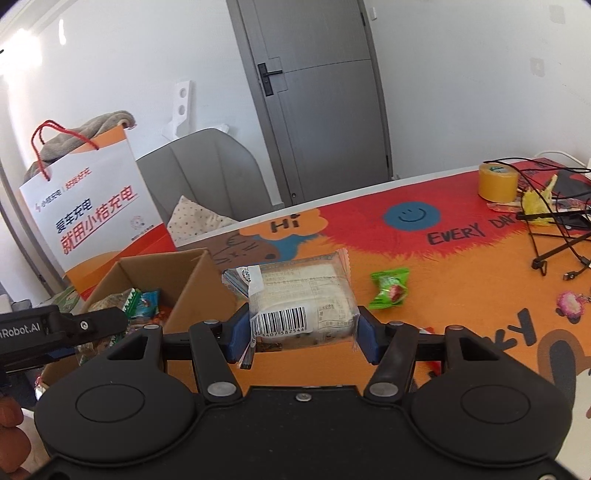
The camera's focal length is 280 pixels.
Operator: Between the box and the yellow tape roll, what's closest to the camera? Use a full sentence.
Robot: Between the yellow tape roll and the box, the nearer to the camera turns out to be the box.
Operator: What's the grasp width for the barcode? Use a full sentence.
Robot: The real-world width of the barcode is close to 1.1 centimetres.
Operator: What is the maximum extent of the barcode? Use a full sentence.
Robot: In the real world, the longest dimension of the barcode is about 2.3 centimetres.
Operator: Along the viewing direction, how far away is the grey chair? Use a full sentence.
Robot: Measured from the camera, the grey chair is 88.5 centimetres away.
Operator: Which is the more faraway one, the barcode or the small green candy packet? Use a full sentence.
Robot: Of the barcode and the small green candy packet, the more remote from the camera is the small green candy packet.
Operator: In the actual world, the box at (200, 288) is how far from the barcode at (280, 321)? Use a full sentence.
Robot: The box and the barcode are 15.6 centimetres apart.
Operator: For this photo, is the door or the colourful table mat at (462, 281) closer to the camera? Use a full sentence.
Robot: Of the door and the colourful table mat, nearest the camera position is the colourful table mat.
